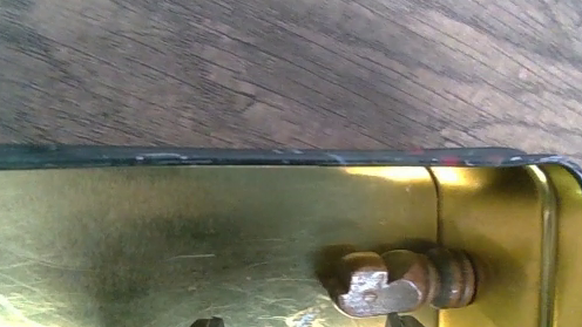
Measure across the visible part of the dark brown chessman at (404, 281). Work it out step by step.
True size: about 3.9 cm
Edges: (330, 286), (476, 278)
Size in the image = sqrt((476 - 330)^2 + (286 - 278)^2) = 146 px
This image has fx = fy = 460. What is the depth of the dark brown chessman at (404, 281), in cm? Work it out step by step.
Distance from the camera = focal length * true size / size in the image = 460 * 3.9 / 146 = 12.3 cm
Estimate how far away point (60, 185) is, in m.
0.105
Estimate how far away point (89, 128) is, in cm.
10.8
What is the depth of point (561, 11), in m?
0.159
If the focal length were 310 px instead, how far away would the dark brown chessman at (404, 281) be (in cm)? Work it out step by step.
Distance from the camera = focal length * true size / size in the image = 310 * 3.9 / 146 = 8.3 cm
